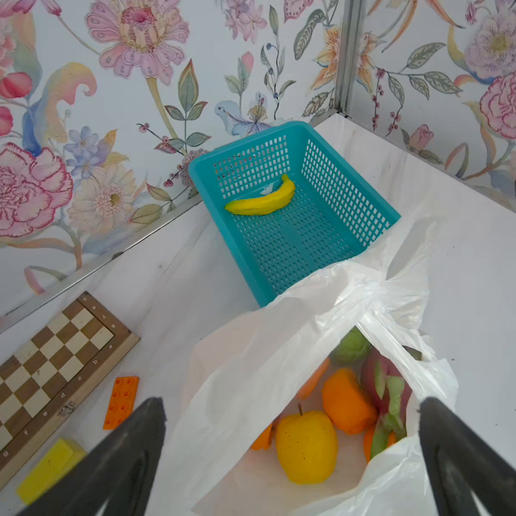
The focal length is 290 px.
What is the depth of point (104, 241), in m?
0.578
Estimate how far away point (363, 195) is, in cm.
51.0
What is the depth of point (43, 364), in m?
0.421
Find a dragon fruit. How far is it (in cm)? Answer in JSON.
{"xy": [386, 384], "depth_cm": 34.6}
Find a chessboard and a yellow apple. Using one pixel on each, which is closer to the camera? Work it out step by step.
Chessboard: at (30, 392), depth ≈ 40.0 cm
Yellow apple: at (305, 446), depth ≈ 33.0 cm
Compare the depths: 33.0 < 40.0
Answer: yellow apple
